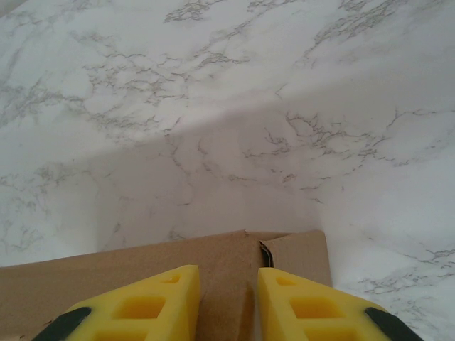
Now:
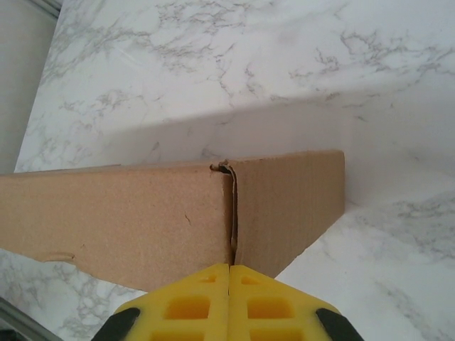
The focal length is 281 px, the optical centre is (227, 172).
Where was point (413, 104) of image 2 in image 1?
[360, 187]
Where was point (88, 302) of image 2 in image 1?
out of view
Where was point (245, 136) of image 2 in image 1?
[211, 218]
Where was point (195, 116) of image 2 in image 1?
[154, 195]
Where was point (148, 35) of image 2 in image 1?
[82, 100]
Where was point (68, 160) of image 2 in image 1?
[14, 245]
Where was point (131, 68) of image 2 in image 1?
[69, 138]
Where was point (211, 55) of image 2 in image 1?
[158, 129]
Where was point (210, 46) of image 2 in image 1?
[154, 118]
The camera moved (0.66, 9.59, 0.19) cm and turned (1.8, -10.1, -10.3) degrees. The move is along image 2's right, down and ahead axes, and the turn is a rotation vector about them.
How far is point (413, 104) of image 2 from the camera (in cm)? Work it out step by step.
Same point in image 1: (360, 187)
Lens distortion: small
Corrected for the turn = (360, 187) rotated by (-1.8, 10.1, 10.3) degrees = (421, 229)
Shift in y = 229 - 104 = 125 px
Pixels from centre = 229 - 172 = 57 px
Depth = (focal length × move down - pixels from centre × move ahead) / shift = (281 × 9.59 - 57 × 0.19) / 125 = (2694.79 - 10.83) / 125 = 2683.96 / 125 = 21.5 cm
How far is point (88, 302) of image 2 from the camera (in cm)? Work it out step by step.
Same point in image 1: out of view, so can't triangulate
Estimated depth ≈ 36.9 cm
